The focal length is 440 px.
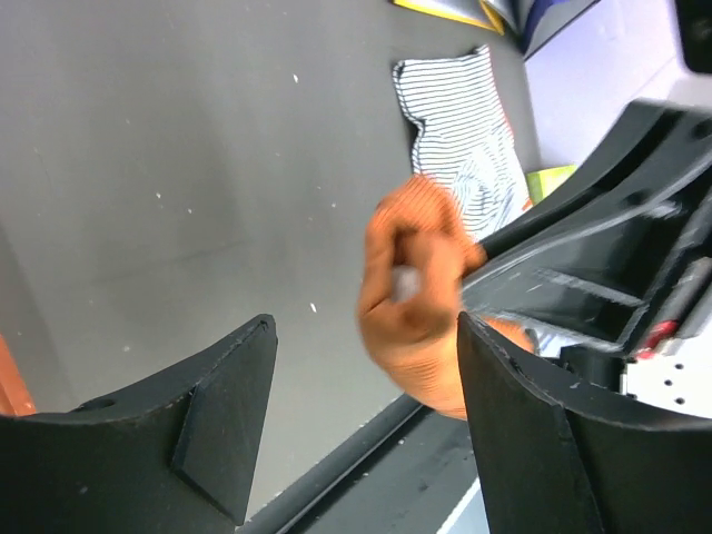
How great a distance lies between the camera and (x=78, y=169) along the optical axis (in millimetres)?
234

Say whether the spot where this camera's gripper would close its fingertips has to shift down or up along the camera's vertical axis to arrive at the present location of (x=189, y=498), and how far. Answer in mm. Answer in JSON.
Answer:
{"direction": "down", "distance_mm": 23}

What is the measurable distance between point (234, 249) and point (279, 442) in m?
0.14

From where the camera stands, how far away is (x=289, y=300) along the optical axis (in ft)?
1.10

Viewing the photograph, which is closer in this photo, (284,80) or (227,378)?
(227,378)

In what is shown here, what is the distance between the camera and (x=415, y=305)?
0.480 ft

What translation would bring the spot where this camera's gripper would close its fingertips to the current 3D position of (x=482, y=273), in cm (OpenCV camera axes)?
(4.6, -1.7, 1.9)

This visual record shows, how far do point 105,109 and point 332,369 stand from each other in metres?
0.24

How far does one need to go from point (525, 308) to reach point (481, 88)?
1.571ft

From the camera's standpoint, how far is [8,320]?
20.9 centimetres

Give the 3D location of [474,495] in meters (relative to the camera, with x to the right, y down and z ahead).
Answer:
(0.132, 0.267, 0.505)

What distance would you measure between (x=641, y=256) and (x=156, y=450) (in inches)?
7.36

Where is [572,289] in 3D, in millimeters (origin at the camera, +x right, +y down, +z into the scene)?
(88, 9, 181)

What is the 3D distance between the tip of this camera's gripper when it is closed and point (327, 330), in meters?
0.21

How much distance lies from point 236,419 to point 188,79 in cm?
25.5

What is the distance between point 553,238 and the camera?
0.549ft

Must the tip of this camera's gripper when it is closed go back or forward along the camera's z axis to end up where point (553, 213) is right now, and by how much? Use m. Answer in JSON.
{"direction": "forward", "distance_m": 0.029}

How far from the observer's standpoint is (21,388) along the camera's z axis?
0.17m

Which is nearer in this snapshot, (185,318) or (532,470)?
(532,470)

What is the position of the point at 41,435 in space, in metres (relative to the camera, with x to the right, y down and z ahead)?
(-0.034, 0.018, 0.045)

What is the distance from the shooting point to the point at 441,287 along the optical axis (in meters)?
0.14

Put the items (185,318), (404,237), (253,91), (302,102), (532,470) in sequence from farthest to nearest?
(302,102), (253,91), (185,318), (404,237), (532,470)

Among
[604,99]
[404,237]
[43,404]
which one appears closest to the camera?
[404,237]

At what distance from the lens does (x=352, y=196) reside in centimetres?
39.2

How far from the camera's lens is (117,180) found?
24.9 centimetres

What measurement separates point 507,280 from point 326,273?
0.692 feet

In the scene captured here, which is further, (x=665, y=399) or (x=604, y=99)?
(x=604, y=99)
